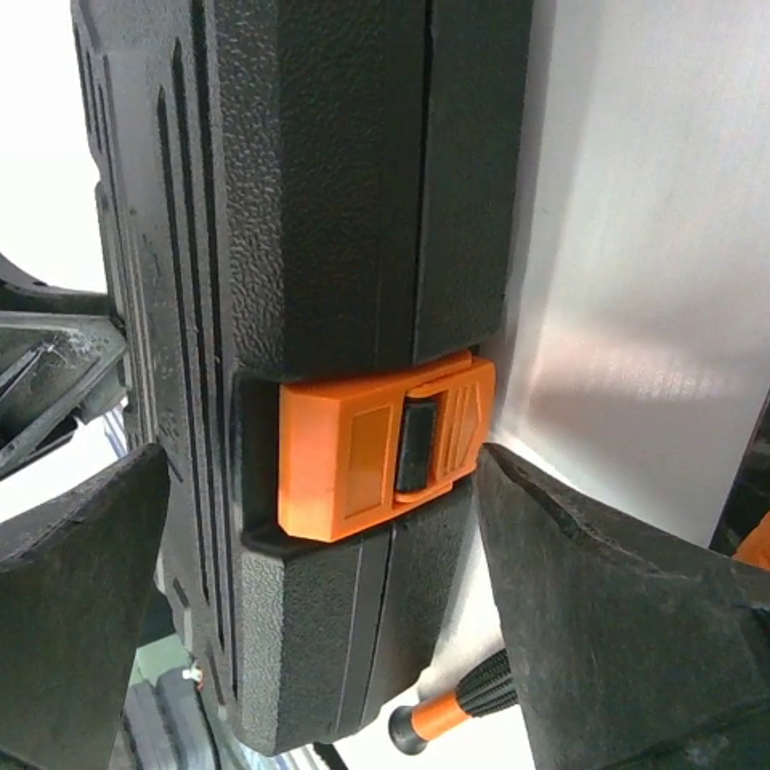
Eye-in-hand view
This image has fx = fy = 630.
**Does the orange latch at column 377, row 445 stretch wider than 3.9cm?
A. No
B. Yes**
B

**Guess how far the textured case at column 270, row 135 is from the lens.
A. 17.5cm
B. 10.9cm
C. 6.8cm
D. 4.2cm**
B

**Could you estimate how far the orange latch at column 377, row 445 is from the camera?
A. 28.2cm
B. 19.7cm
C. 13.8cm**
C

